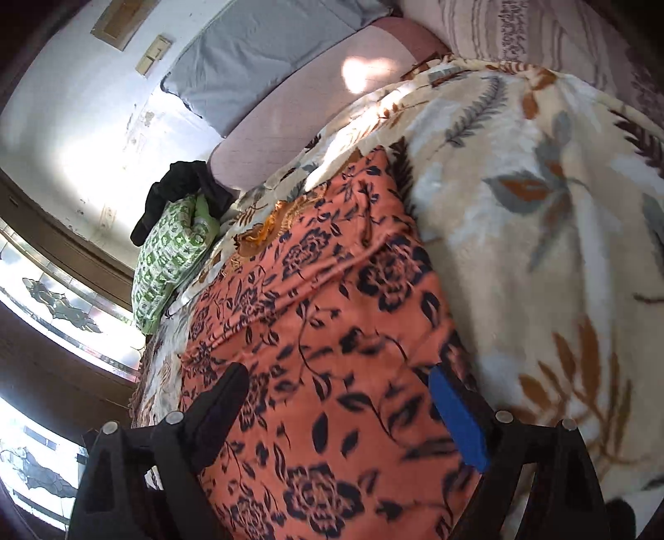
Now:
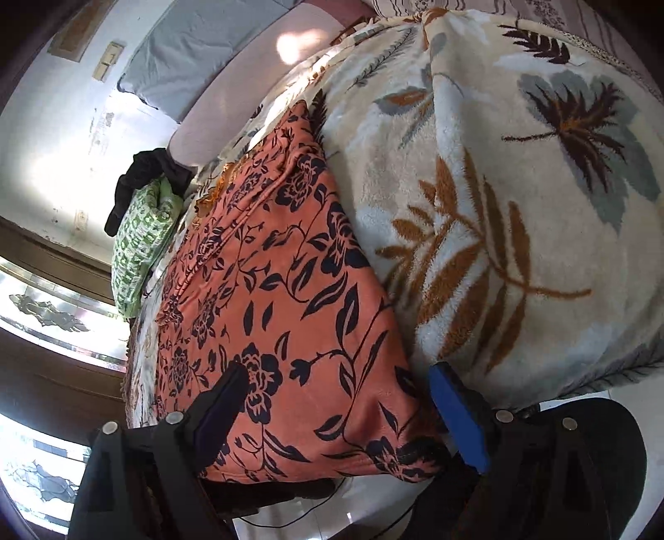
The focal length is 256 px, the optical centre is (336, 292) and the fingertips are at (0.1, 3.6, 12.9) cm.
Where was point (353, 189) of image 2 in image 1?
[472, 314]
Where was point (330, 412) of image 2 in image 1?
out of view
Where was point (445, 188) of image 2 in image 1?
[588, 368]
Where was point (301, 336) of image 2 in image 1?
[396, 482]
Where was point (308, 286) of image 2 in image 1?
[412, 430]
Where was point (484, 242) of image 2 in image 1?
[606, 438]
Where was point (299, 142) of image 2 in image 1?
[392, 214]
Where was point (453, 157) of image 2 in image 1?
[602, 330]
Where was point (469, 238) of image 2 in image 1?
[596, 431]
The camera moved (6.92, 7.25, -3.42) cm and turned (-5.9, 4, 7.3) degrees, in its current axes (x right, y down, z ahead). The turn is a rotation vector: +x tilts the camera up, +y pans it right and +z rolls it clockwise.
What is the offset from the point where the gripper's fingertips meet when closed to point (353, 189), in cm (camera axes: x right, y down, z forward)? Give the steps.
In image 1: (472, 314)
Lens distortion: too large to triangulate
Estimated depth ≈ 20.0 cm
Right of the camera ≈ 1.4 cm
Down from the camera ≈ -8.6 cm
From the fingertips = (right, down, depth) - fingertips = (1.4, -8.6, 20.0) - (0.1, 3.6, 12.9) = (1.3, -12.2, 7.1) cm
Between the fingers? no
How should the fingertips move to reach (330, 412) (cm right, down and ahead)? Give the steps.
In image 1: out of view, so can't triangulate
Estimated depth ≈ 14.9 cm
Right of the camera ≈ -0.4 cm
Down from the camera ≈ 7.5 cm
From the fingertips = (right, down, depth) - fingertips = (-0.4, 7.5, 14.9) - (0.1, 3.6, 12.9) = (-0.5, 3.9, 2.0) cm
Between the fingers? no
